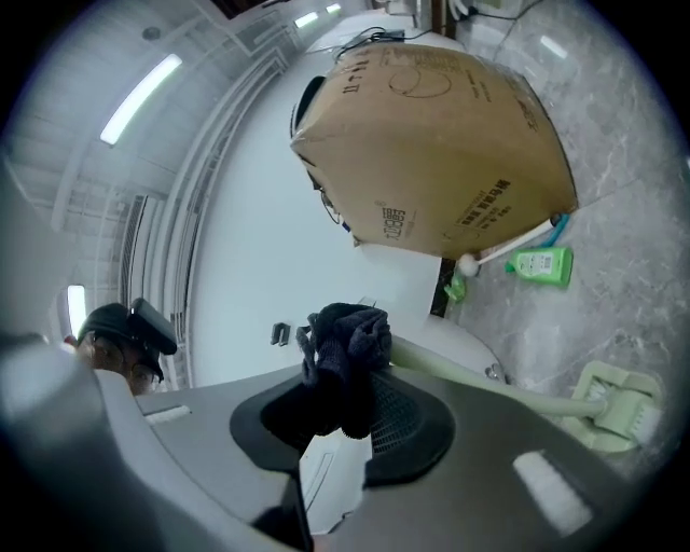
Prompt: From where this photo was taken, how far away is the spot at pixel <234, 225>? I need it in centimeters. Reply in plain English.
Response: The spot at pixel <234, 225> appears at a camera distance of 142.8cm.

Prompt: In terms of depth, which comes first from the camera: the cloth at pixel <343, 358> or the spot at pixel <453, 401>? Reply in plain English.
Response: In the depth comparison of the cloth at pixel <343, 358> and the spot at pixel <453, 401>, the closer one is the spot at pixel <453, 401>.

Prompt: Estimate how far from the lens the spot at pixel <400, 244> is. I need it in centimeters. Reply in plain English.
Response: From the viewpoint of this photo, the spot at pixel <400, 244> is 89.1cm away.

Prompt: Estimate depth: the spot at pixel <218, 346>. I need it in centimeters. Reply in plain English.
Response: The spot at pixel <218, 346> is at a depth of 143.7cm.

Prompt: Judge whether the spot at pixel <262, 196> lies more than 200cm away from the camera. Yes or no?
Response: No.

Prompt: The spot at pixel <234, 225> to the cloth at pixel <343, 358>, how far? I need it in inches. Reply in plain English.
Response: Going straight from the spot at pixel <234, 225> to the cloth at pixel <343, 358> covers 72.6in.

